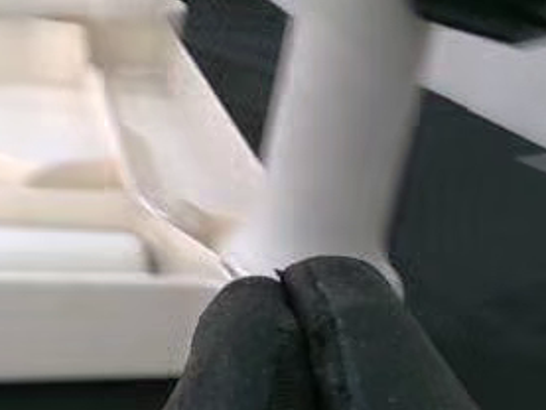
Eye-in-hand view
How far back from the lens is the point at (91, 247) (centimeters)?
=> 23.2
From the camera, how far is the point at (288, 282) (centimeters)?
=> 9.2
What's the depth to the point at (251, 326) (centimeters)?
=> 7.8
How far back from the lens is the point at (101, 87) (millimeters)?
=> 370
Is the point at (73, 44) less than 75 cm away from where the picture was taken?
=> yep
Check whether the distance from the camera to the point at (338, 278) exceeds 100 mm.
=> nope
